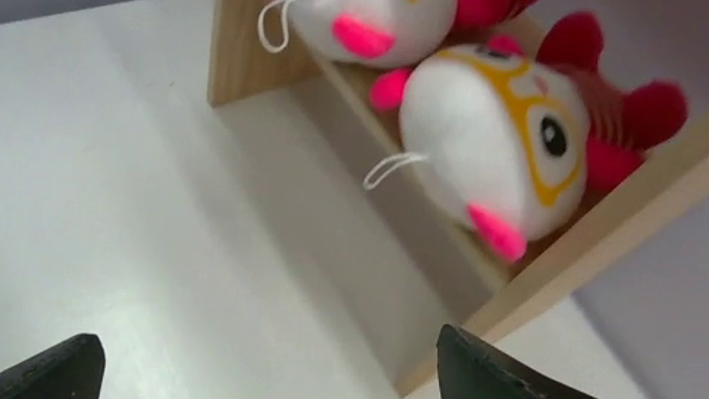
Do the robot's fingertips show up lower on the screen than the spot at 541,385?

No.

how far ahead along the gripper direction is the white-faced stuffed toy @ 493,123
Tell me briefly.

The gripper's remaining advance to be level with the white-faced stuffed toy @ 493,123 is 6.8 in.

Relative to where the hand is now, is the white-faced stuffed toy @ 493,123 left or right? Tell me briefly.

Measured against the claw, the white-faced stuffed toy @ 493,123 lies right.

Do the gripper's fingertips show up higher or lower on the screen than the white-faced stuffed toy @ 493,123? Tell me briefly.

In the 2D image, the gripper's fingertips appear lower than the white-faced stuffed toy @ 493,123.

